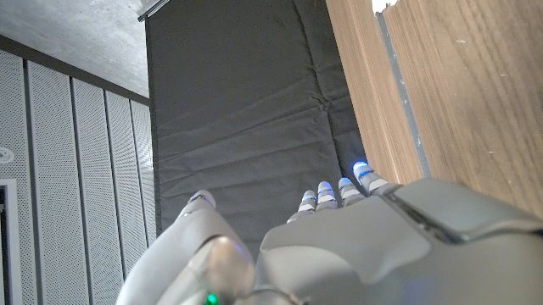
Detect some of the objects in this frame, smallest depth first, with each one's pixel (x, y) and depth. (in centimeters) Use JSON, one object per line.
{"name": "brown wooden panel", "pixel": [387, 140], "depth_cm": 32.6}
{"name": "black fabric curtain", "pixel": [254, 110], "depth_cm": 71.0}

